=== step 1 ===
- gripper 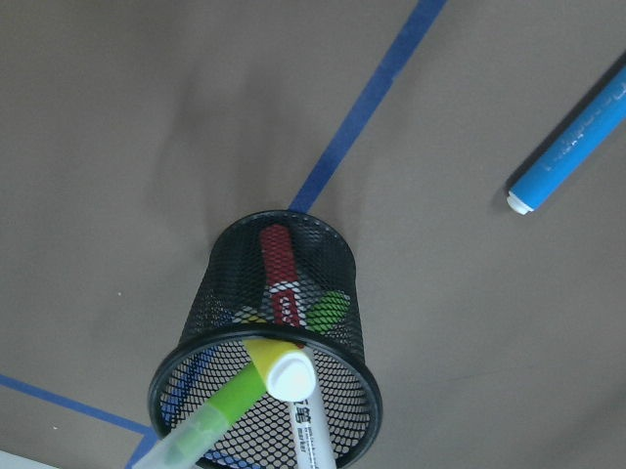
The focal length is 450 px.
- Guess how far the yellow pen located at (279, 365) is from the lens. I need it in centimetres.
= 13.9
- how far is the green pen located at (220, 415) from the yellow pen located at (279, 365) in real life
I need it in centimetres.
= 6.1
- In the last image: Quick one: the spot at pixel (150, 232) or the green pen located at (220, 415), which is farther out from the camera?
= spot at pixel (150, 232)
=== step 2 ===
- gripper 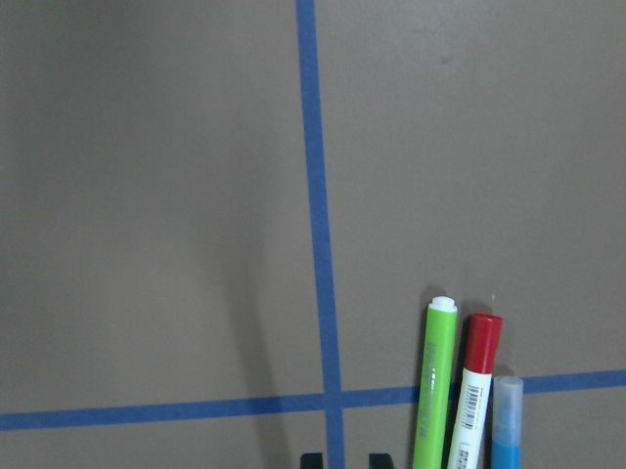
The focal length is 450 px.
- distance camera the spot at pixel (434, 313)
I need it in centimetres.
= 24.6
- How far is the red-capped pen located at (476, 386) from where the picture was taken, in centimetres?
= 24.7
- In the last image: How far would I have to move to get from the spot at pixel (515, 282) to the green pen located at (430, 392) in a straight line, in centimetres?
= 7.8
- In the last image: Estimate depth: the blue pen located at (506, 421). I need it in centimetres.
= 25.1
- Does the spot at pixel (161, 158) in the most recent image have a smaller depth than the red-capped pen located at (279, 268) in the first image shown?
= No
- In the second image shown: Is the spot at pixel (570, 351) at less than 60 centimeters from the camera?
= Yes
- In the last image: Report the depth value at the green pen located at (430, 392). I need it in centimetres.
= 24.9
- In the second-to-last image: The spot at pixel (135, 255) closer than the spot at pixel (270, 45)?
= No
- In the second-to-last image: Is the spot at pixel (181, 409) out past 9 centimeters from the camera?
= Yes
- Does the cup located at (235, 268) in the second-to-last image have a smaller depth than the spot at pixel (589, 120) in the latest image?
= Yes
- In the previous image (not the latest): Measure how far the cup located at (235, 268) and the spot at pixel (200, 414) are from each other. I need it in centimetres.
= 6.2
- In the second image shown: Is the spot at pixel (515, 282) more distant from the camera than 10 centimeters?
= Yes
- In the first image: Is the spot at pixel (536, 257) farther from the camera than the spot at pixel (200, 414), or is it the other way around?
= spot at pixel (536, 257)
